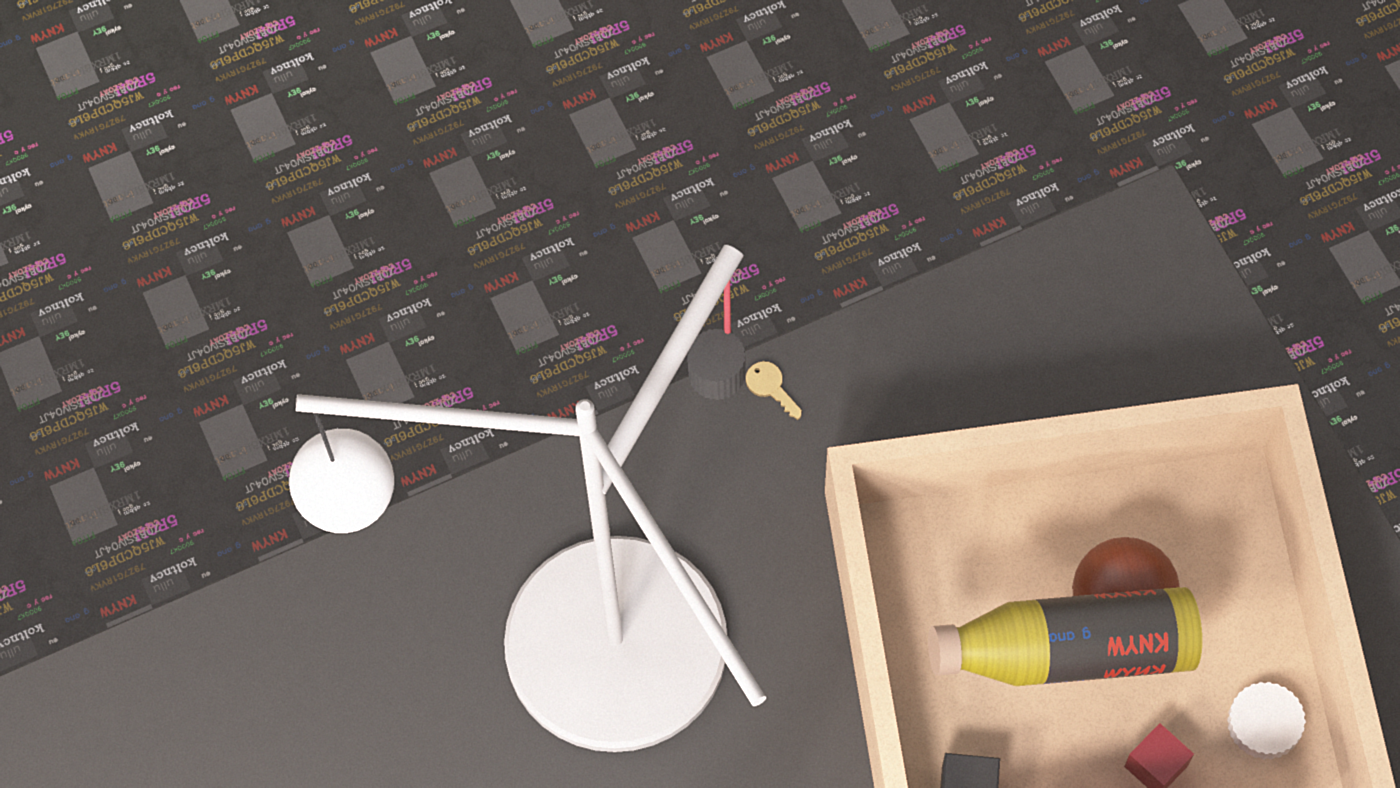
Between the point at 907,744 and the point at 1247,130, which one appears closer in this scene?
the point at 907,744

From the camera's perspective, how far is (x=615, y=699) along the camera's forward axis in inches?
72.01

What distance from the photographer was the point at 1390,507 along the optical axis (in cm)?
279.1

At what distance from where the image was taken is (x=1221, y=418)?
6.036 ft

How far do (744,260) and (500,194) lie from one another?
257 millimetres

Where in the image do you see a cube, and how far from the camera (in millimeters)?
[1158,759], 1790 millimeters

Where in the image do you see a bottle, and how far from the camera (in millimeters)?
(1075, 638), 1741 millimeters

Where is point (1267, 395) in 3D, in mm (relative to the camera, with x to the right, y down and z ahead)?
(357, 1, 1838)

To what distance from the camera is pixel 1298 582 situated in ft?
6.082

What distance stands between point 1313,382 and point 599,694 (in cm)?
122.7

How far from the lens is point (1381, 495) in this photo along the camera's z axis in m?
2.796

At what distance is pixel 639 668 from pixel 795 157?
119.6cm

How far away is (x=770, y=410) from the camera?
192.0cm

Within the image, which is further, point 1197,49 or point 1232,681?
point 1197,49

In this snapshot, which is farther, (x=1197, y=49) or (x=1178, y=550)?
(x=1197, y=49)

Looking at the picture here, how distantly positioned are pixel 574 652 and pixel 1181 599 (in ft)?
1.248

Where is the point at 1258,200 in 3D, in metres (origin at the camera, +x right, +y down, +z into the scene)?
(0.560, -0.194, 2.924)

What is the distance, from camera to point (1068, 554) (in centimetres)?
187.4

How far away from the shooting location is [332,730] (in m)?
1.838
